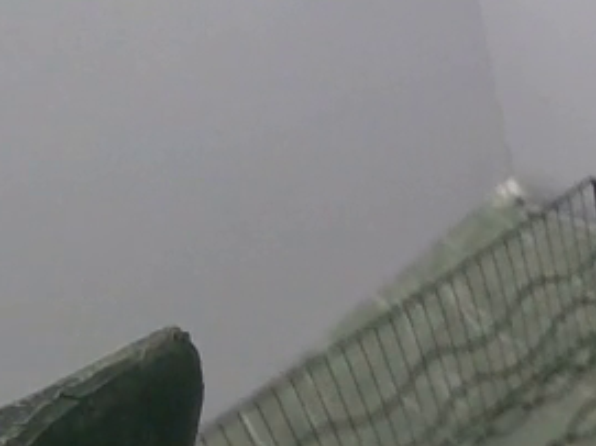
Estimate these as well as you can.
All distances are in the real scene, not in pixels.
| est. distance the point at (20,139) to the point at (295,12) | 0.232m |
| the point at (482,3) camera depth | 0.881m |
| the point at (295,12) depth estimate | 0.766m |
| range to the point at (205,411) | 0.817m |
